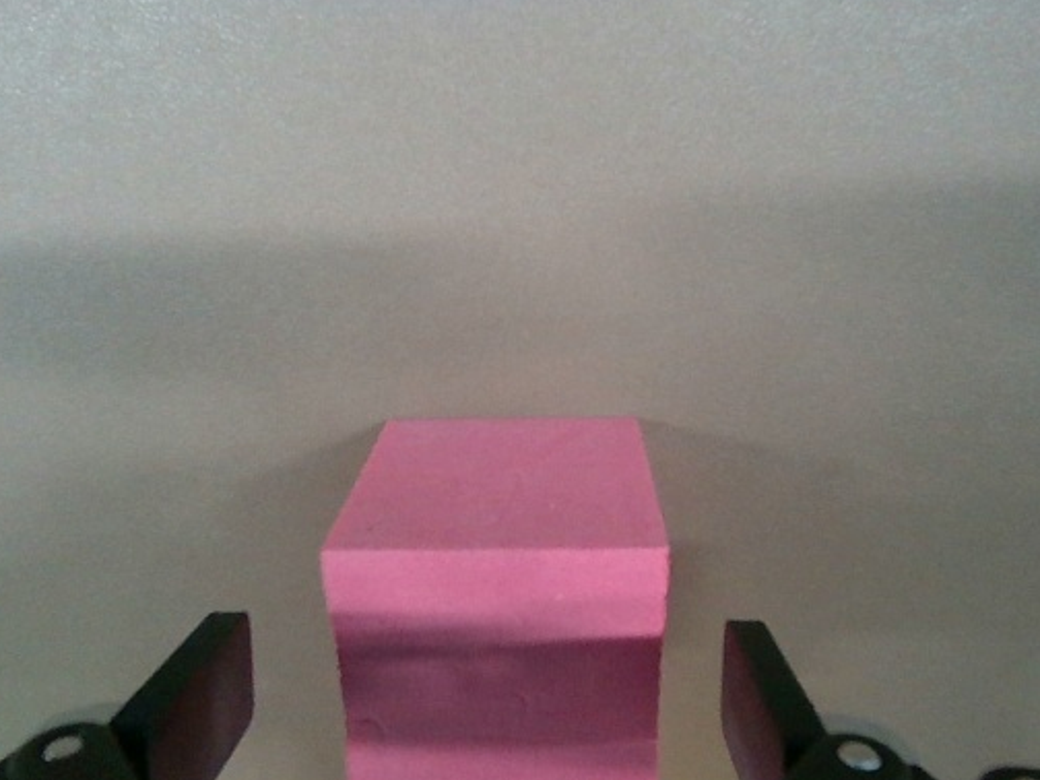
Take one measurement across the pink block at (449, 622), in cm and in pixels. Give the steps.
Physical size ≈ 5.6 cm
Endpoints: (333, 622), (663, 622)
Size in pixels = 663 - 333 = 330 px
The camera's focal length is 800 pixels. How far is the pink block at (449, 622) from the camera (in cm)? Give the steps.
Depth = focal length * physical size / size in pixels = 800 * 5.6 / 330 = 13.6 cm
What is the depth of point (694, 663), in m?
0.207
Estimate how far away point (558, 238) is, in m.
0.175
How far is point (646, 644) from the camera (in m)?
0.137
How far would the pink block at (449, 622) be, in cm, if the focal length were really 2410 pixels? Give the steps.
Depth = focal length * physical size / size in pixels = 2410 * 5.6 / 330 = 40.9 cm
